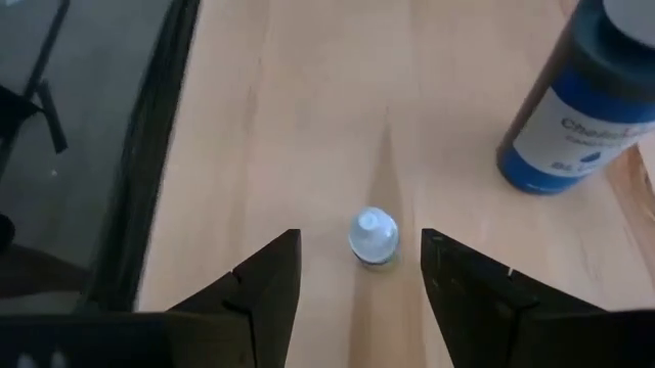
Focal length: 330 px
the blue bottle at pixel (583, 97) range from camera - 3.5 in
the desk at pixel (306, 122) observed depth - 7.0 in
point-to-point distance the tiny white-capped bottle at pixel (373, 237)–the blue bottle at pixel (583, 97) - 2.8 in
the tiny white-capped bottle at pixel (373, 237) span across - 0.7 in
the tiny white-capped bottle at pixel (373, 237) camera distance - 4.2 in
